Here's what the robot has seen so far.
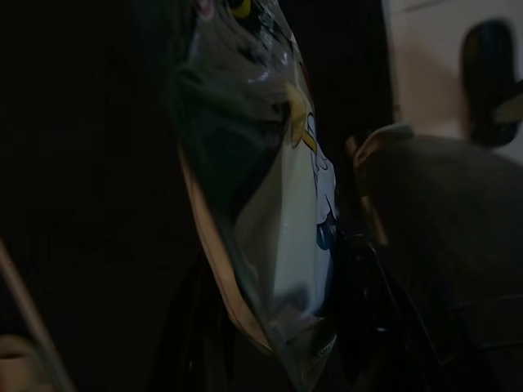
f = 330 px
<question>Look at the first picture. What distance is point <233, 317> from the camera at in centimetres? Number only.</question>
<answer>6.9</answer>
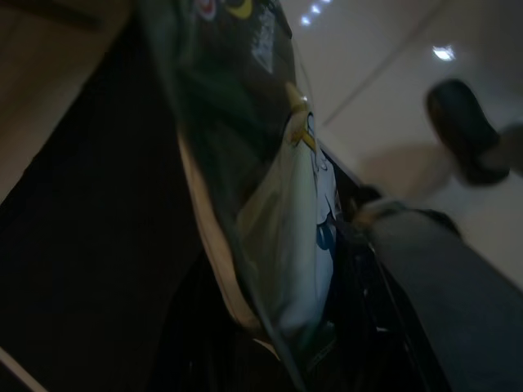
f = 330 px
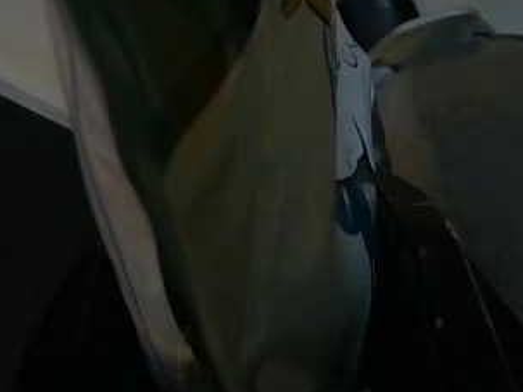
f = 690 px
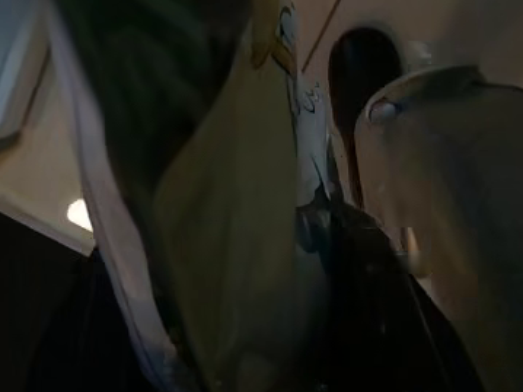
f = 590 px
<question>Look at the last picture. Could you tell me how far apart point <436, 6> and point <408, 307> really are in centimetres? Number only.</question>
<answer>57.1</answer>
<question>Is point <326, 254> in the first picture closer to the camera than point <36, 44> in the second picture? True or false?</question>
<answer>true</answer>
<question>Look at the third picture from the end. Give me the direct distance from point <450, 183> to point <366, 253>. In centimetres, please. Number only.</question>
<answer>54.8</answer>
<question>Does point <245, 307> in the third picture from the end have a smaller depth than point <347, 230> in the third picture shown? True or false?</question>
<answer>true</answer>
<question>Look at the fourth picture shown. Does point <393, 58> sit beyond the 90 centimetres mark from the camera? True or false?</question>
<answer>false</answer>
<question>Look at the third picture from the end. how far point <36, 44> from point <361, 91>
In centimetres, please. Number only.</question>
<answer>70.2</answer>
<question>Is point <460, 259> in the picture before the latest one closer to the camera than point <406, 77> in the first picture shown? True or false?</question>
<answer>true</answer>
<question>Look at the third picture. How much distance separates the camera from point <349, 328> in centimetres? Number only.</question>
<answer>8.6</answer>
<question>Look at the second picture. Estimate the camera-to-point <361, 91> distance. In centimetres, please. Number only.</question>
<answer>52.1</answer>
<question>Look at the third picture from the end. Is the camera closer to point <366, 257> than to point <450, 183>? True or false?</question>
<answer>true</answer>
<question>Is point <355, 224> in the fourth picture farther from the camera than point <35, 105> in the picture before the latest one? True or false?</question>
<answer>false</answer>
